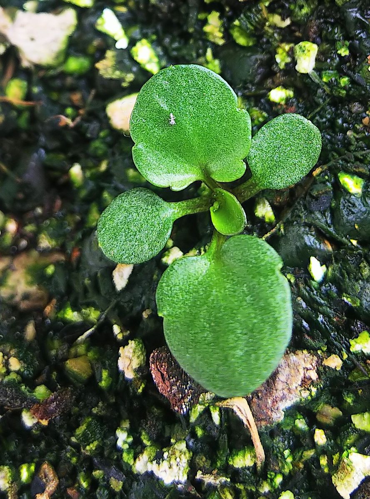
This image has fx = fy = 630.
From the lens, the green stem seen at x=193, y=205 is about 4.8 centimeters away.
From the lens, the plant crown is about 4.2 centimeters away.
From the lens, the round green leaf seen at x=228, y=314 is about 4.1 centimeters away.
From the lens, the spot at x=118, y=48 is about 5.1 centimeters away.
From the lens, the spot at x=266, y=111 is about 5.0 centimeters away.
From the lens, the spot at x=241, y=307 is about 4.1 centimeters away.
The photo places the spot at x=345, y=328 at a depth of 4.5 centimeters.
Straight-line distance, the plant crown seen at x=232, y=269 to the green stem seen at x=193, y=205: 0.7 centimeters.
